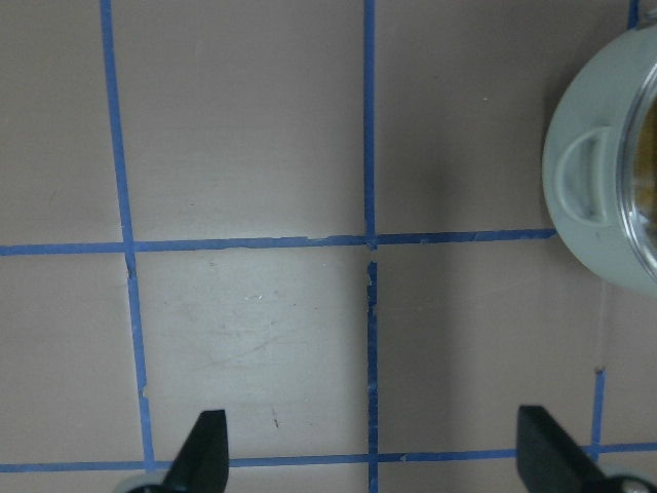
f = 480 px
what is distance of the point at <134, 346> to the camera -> Roughly 48.8 centimetres
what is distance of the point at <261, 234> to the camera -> Roughly 46.9 centimetres
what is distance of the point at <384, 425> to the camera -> Roughly 50.6 centimetres
